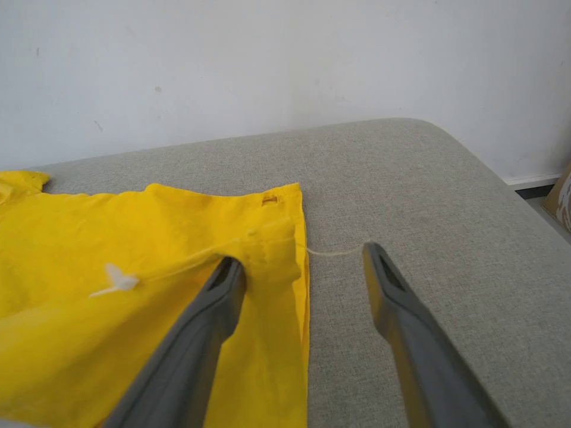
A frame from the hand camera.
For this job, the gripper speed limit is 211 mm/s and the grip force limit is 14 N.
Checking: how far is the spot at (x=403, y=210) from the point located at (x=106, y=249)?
about 27.8 centimetres
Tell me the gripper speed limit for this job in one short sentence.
The gripper speed limit is 211 mm/s.
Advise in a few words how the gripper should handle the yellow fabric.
Pinch an edge and lift gently.
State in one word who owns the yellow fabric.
Unknown
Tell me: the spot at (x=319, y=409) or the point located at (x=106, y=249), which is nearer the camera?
the spot at (x=319, y=409)
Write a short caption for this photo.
Gripper beside yellow cloth on grey surface
